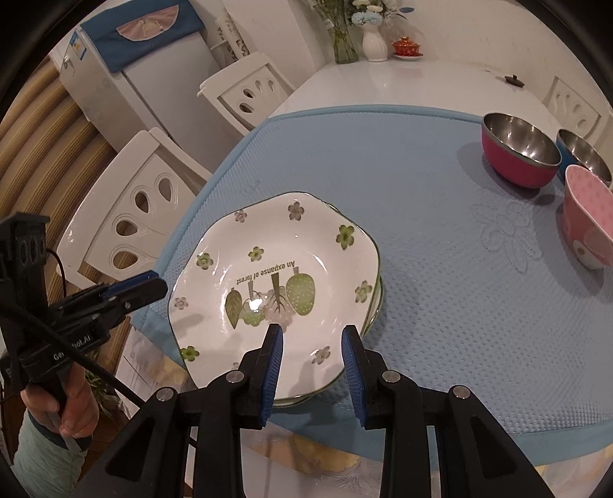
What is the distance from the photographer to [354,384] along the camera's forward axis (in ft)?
0.278

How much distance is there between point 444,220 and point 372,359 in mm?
176

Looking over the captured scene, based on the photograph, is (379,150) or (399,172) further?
(379,150)

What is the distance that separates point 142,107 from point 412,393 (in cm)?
104.0

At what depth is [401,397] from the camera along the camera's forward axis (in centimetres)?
6.5

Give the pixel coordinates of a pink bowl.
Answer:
(588,218)

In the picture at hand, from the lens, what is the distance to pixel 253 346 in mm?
182

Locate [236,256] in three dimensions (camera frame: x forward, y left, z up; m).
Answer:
(0.226, 0.070, 0.015)

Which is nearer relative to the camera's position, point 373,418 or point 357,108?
point 373,418

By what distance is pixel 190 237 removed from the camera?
0.303 m

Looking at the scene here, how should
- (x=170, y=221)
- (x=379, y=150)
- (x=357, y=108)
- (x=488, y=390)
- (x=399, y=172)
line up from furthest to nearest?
(x=170, y=221)
(x=357, y=108)
(x=379, y=150)
(x=399, y=172)
(x=488, y=390)

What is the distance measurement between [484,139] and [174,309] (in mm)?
373

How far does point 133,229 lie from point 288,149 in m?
0.317

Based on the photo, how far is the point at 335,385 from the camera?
0.536ft

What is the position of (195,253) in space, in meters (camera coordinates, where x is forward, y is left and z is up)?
(0.216, 0.110, 0.018)

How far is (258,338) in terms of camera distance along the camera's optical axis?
184 millimetres

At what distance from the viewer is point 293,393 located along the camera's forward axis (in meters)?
0.137

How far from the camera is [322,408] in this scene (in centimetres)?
15.8

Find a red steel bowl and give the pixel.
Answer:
[517, 148]

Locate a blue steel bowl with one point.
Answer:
(582, 151)
